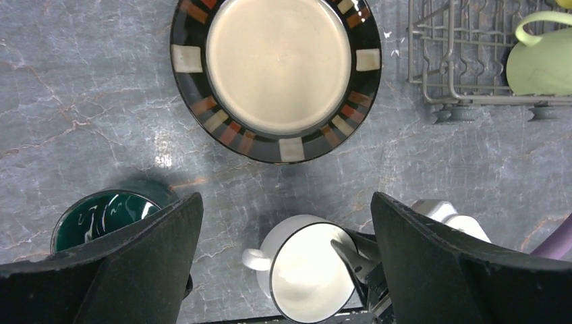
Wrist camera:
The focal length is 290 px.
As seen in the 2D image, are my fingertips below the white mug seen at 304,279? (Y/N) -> N
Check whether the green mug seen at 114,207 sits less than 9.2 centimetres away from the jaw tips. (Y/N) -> N
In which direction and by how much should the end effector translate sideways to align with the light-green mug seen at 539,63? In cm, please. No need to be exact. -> right 31
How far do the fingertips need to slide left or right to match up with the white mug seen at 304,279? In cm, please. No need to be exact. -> right 2
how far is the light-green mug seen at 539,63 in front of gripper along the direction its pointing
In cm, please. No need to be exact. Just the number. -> 24
